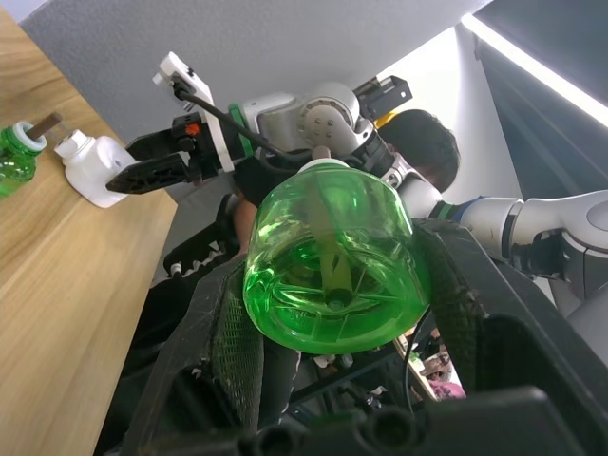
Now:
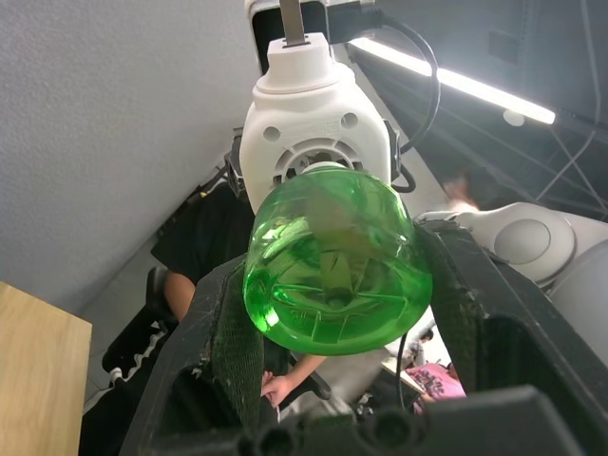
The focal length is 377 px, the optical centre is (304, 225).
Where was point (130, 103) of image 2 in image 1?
[259, 27]
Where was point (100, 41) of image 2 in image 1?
out of view
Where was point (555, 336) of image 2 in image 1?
on the gripper
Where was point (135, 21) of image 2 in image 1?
out of view
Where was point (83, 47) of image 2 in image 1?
out of view
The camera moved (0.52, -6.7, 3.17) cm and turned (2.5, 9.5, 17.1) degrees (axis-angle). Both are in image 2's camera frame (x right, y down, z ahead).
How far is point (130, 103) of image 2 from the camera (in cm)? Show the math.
Same point in image 1: (259, 27)
Lens distortion: small
Without the rotation = (259, 27) rotated by (-2.5, -9.5, -17.1) degrees = (140, 70)
Shift in y = 70 - 103 = -33 px
Pixels from centre = 70 - 225 = -155 px
Depth = (focal length * move down - pixels from centre * move ahead) / shift = (377 * (-6.7) - (-155) * 3.17) / (-33) = (-2525.9 - (-491.35)) / (-33) = -2034.55 / (-33) = 61.7 cm
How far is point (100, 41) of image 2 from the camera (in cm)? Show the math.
Same point in image 1: out of view, so can't triangulate
Depth by eye ≈ 50.4 cm
